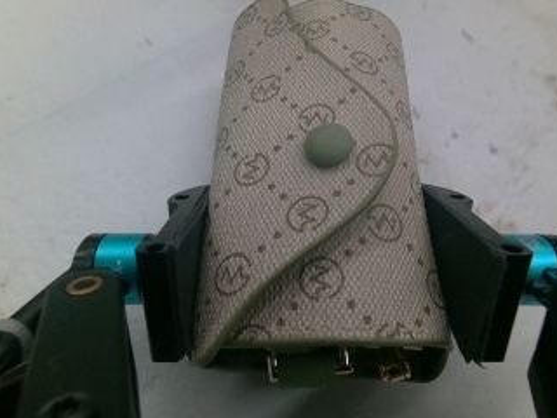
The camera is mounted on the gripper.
Operator: Along the viewing direction, how far away is the beige patterned key pouch? Roughly is fine.
Robot: 3in
